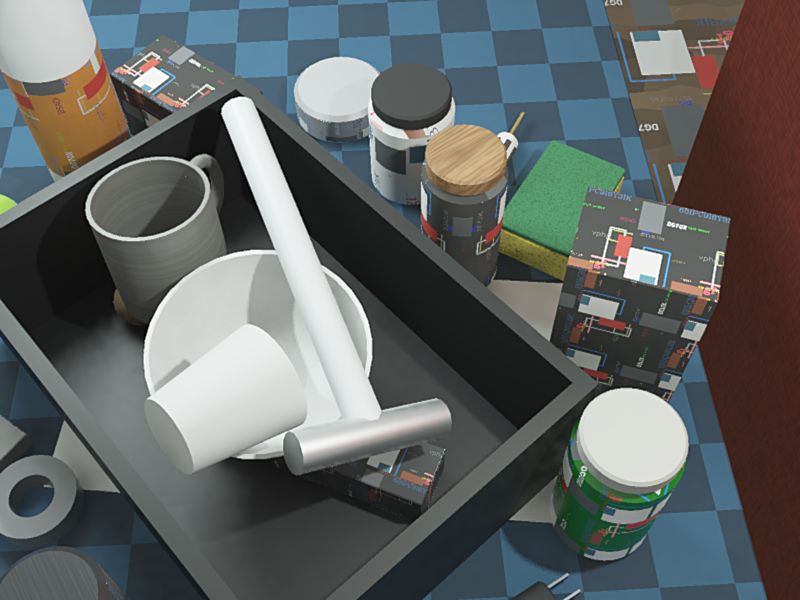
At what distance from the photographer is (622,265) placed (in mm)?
575

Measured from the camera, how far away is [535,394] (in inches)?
25.07

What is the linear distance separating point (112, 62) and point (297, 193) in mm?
303

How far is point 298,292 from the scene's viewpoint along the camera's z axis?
622mm

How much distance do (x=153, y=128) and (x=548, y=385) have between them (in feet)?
1.172

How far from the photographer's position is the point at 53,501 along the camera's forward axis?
651mm

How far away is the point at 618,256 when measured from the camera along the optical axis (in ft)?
1.898

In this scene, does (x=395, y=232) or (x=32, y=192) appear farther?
(x=32, y=192)

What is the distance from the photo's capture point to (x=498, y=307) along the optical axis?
2.024ft

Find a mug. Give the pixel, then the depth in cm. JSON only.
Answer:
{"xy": [153, 211], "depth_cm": 71.7}

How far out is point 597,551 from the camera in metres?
0.624

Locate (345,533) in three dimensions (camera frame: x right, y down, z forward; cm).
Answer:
(-3.8, 16.4, 65.3)

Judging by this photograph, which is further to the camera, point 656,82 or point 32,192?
point 656,82

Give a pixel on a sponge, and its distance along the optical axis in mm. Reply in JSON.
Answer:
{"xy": [553, 206], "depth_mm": 771}

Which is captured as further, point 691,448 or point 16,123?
point 16,123

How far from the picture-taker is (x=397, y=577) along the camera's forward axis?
543 millimetres

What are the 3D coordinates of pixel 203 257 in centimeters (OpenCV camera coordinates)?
(-14.1, -3.0, 66.5)

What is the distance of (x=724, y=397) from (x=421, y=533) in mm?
782

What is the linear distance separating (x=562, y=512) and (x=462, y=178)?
0.781 ft
